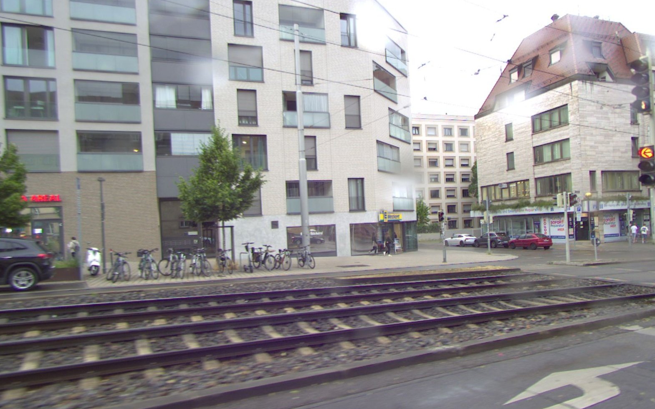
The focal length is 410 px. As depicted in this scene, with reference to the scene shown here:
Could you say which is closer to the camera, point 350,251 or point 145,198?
point 145,198

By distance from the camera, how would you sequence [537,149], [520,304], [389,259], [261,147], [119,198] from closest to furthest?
[520,304], [389,259], [119,198], [261,147], [537,149]

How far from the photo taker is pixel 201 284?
11.0 meters

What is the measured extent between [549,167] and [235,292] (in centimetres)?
3984

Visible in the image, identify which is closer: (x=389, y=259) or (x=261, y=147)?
(x=389, y=259)

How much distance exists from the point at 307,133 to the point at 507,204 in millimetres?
27234

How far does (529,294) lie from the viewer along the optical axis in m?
10.2

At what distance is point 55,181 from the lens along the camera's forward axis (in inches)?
929

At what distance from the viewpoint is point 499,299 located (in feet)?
31.5

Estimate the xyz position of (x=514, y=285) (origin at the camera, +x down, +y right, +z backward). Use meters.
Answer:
(2.17, 5.18, -11.31)

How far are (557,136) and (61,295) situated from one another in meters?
42.7

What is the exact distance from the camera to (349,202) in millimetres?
29684

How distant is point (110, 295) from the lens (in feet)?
31.4

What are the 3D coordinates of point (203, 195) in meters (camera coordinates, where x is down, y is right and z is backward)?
(-0.39, -5.55, -18.46)

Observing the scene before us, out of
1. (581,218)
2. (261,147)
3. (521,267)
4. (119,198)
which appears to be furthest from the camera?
(581,218)

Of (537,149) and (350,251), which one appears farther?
(537,149)

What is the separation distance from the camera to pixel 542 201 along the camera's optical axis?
134 ft

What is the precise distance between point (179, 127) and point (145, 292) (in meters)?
18.2

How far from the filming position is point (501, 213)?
154ft

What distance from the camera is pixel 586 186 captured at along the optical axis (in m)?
38.1

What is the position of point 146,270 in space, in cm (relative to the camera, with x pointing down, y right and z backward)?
(238, -676, -1532)

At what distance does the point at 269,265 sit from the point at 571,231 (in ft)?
111

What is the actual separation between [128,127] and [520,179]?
3834 centimetres
